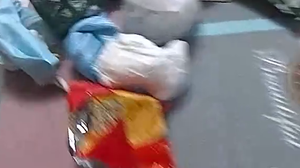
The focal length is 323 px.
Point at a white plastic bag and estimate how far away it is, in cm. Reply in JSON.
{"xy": [147, 61], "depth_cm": 20.4}
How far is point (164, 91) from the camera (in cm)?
21.5
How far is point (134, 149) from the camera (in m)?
0.185
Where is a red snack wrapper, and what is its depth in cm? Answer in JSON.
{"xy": [124, 137], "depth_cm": 18.3}
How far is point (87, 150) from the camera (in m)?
0.190
